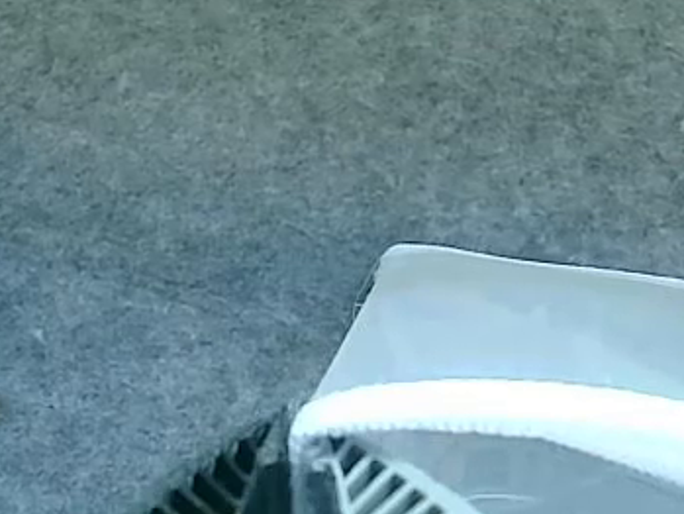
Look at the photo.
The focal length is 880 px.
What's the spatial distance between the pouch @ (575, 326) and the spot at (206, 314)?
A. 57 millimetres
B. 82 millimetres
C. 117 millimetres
C. 117 millimetres
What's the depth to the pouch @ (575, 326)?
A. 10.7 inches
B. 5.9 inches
A. 10.7 inches
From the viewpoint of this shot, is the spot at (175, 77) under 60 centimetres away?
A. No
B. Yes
B. Yes
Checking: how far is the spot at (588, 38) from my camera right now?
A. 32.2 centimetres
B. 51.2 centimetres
A. 32.2 centimetres
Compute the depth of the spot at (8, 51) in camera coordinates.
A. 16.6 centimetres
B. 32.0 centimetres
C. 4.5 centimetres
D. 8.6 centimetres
B. 32.0 centimetres
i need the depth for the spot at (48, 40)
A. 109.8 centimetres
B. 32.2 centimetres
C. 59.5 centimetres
B. 32.2 centimetres
